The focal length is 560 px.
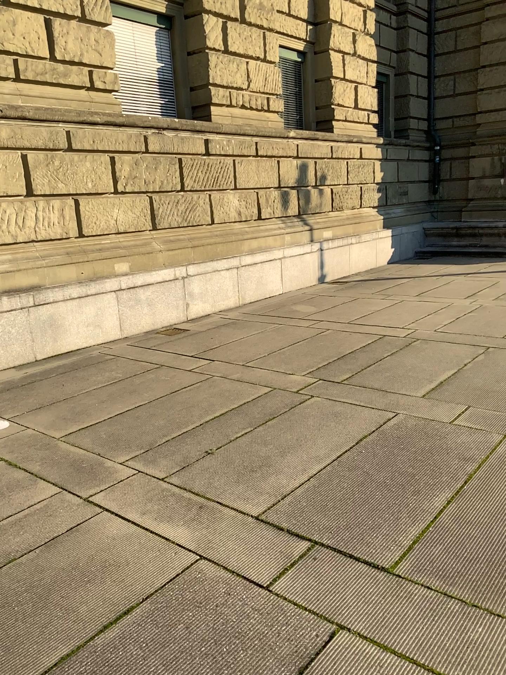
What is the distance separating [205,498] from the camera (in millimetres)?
3096

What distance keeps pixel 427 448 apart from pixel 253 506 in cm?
123

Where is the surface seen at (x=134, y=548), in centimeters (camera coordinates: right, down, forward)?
(-56, 104, 266)

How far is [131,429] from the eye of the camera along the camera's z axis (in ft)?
13.5

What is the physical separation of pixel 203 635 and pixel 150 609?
0.27 metres

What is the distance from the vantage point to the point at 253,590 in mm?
2328

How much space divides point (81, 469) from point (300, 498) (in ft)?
4.68

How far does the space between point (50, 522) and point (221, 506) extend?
906 mm

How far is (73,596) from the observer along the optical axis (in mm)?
2375

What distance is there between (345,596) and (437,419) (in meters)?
2.13

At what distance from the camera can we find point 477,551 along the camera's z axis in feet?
8.10

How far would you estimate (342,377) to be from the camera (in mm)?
4984

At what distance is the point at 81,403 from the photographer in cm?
472

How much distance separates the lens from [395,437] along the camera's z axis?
12.2 ft

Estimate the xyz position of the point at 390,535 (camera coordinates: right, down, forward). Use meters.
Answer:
(0.67, 0.99, 2.69)

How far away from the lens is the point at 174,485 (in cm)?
326

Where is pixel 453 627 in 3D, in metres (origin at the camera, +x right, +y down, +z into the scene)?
(0.71, 1.05, 1.96)
